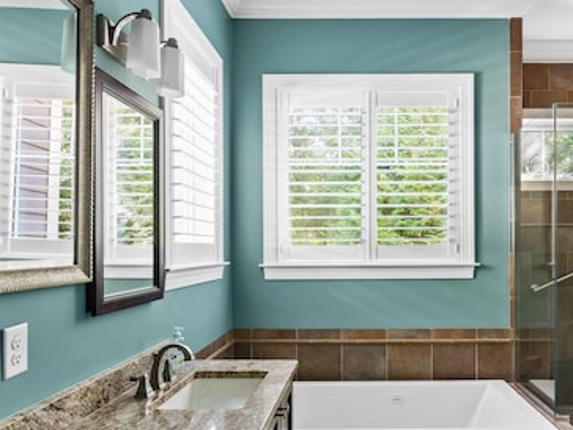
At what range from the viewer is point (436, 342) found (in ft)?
11.4

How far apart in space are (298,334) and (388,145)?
1.23 m

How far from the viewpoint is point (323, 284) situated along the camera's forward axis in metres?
3.58

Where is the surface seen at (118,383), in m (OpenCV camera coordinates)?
(-0.51, 0.52, 1.92)

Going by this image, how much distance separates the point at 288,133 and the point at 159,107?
1346 mm

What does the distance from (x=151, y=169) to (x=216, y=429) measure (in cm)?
107

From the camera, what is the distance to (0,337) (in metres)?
1.37

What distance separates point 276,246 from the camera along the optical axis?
362cm

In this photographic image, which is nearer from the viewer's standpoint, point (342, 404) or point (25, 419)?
point (25, 419)

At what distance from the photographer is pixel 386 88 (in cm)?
359

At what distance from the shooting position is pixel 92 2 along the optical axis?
1815 millimetres

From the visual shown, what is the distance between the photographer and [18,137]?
1414 mm

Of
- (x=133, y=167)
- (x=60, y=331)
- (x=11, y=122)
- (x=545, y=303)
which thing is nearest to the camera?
(x=11, y=122)

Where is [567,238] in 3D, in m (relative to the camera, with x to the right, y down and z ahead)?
(1.48, 0.12, 3.05)

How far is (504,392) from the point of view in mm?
3114

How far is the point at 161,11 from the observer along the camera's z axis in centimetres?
243

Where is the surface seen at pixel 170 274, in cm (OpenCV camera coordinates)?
(-45, 24, 249)

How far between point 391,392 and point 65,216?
2310 millimetres

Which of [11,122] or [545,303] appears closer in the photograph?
[11,122]

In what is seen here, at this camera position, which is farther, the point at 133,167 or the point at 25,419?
the point at 133,167

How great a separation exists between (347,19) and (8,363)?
2881 millimetres

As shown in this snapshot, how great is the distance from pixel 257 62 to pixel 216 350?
1.69 m

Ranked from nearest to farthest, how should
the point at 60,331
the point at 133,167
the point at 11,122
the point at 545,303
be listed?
the point at 11,122 < the point at 60,331 < the point at 133,167 < the point at 545,303
